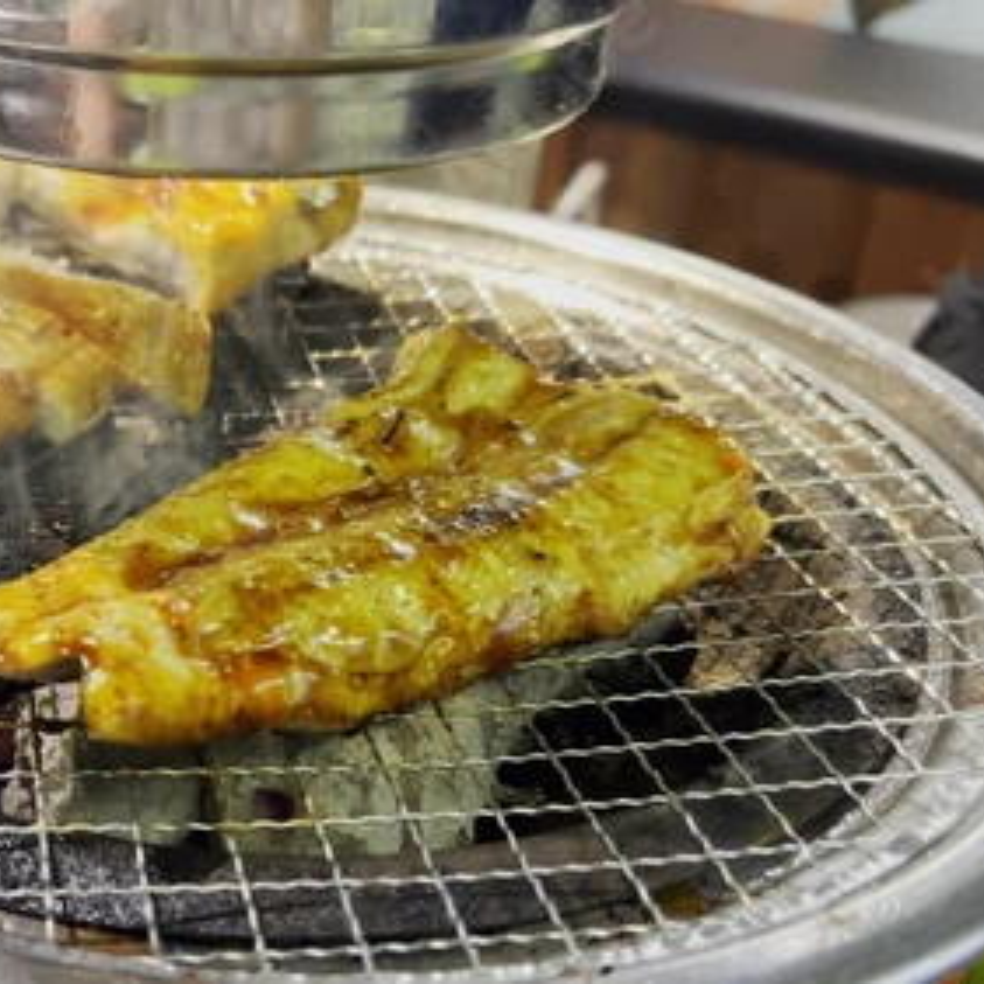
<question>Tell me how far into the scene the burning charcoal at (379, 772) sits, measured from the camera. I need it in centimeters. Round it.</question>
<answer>Somewhere near 48 cm.</answer>
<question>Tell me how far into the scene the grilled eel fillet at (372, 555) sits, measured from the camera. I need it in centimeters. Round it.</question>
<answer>Somewhere near 49 cm.</answer>
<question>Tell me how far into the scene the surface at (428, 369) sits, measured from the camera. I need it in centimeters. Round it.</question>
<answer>Somewhere near 56 cm.</answer>
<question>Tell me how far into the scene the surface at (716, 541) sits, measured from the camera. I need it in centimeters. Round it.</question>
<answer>Somewhere near 51 cm.</answer>
